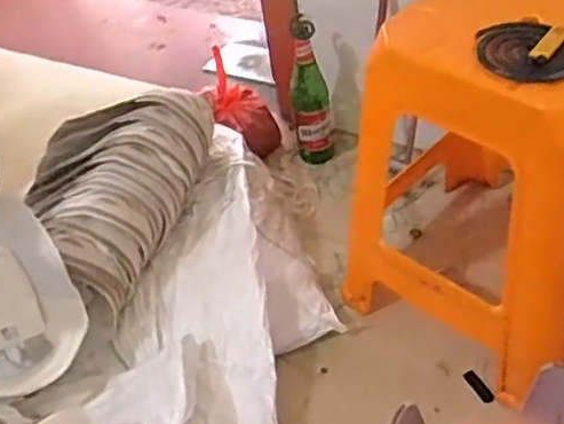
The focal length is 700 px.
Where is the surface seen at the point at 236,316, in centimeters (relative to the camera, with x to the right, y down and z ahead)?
(-6.7, 15.5, 105.6)

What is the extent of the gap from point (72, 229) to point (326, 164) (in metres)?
0.561

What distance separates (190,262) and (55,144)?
324 mm

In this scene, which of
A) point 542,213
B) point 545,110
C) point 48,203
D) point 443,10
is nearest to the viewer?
point 545,110

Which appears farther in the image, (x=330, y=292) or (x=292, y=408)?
(x=330, y=292)

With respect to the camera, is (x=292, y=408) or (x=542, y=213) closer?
(x=542, y=213)

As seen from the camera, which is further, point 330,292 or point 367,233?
point 330,292

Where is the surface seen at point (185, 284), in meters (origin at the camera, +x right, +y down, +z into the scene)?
(-0.147, 0.112, 1.104)

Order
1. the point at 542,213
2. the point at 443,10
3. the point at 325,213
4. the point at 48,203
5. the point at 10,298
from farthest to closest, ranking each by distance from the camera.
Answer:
the point at 325,213 → the point at 48,203 → the point at 10,298 → the point at 443,10 → the point at 542,213

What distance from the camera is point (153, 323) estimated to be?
1.081 meters

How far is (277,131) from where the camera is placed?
1.475 m

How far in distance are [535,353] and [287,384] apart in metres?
0.347

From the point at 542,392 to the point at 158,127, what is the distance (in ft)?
2.304

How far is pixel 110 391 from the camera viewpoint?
1018mm

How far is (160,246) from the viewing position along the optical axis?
113.5 centimetres

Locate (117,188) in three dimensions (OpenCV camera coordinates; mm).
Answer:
(-244, -35, 1073)

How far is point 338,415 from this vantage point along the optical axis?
1.043m

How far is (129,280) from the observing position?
1.070m

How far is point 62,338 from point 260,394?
0.951 feet

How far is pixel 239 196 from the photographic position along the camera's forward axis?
1.170m

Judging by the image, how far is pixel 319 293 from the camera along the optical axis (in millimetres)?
1126

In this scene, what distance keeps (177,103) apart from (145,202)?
0.652 feet

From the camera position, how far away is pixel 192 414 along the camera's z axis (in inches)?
39.33
